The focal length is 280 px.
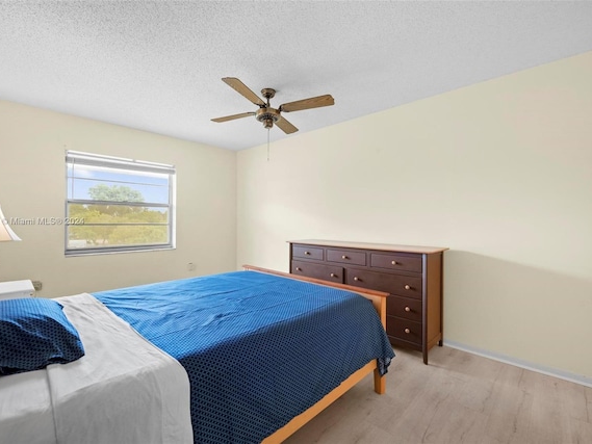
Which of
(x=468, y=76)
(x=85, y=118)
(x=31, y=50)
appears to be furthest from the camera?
(x=85, y=118)

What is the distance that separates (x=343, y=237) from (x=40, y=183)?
11.7 feet

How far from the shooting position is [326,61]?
7.18 ft

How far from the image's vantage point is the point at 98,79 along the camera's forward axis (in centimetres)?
239

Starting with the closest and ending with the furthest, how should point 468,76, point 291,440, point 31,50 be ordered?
point 291,440
point 31,50
point 468,76

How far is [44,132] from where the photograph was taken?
2992 mm

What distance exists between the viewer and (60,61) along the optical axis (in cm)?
210

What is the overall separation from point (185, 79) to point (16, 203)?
7.58 ft

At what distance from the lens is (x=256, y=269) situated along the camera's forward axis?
9.42 ft

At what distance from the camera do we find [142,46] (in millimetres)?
1956

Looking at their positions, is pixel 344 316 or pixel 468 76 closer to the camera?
pixel 344 316

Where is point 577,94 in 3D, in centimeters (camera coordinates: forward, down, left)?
(221, -97, -212)

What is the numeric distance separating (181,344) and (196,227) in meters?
3.43

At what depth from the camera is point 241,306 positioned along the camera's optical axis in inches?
68.1

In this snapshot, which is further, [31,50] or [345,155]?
[345,155]

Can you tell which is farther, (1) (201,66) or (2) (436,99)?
(2) (436,99)

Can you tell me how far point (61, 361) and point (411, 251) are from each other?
2418mm

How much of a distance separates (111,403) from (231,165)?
4.35 m

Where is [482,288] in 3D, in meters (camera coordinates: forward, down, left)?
(2.61, 0.60, -1.68)

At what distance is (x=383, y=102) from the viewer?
117 inches

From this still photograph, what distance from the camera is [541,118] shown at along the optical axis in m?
2.34

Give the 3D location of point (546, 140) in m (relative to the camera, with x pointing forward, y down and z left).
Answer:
(2.32, -0.65, -1.99)

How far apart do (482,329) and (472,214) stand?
1036 millimetres
